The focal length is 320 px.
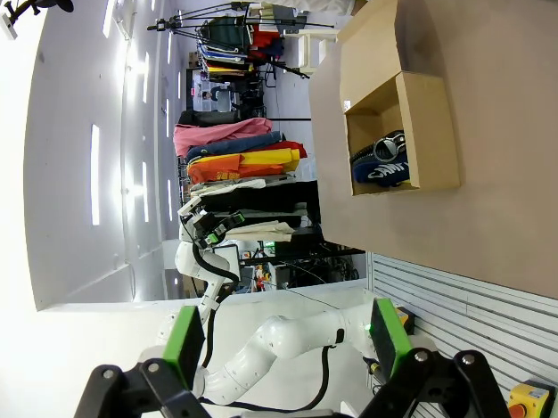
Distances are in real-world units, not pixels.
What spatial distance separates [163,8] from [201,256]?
23.330 ft

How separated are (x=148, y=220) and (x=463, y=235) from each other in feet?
18.000

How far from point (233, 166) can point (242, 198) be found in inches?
8.56

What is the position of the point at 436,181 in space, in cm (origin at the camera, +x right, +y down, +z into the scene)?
(23.2, -4.2, 43.7)

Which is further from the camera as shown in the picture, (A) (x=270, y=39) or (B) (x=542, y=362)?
(A) (x=270, y=39)

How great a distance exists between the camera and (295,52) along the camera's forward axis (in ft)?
13.719

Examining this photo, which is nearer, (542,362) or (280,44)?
(542,362)

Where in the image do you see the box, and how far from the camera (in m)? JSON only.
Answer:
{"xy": [437, 129], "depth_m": 0.440}

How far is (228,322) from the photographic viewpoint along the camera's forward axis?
6.180ft

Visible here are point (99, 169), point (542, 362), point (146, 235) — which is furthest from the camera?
point (146, 235)

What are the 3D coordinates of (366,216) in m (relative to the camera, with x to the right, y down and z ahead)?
(0.220, 0.017, 0.787)

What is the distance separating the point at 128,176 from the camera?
14.200ft

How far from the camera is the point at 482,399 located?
0.223 ft

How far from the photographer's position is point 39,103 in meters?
1.840

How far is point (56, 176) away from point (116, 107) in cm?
194.9

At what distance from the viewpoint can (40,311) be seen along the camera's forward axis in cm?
167.9

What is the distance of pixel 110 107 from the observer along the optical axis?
3.507 m

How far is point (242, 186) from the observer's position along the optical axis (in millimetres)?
2034
